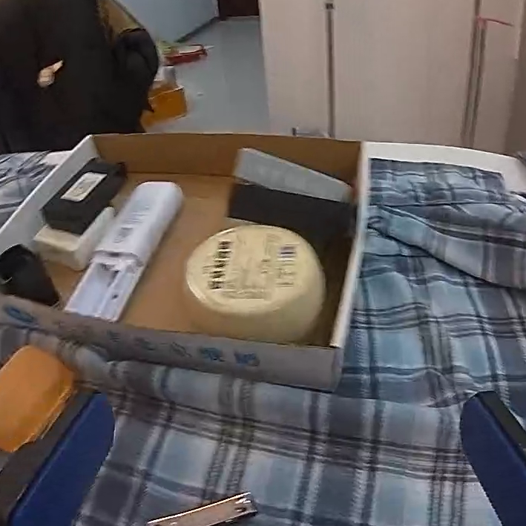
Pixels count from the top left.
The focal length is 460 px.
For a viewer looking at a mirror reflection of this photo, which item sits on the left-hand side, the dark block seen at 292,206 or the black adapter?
The dark block
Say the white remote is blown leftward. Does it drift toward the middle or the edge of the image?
The edge
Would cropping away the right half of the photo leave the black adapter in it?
Yes
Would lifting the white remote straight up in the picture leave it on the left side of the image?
Yes
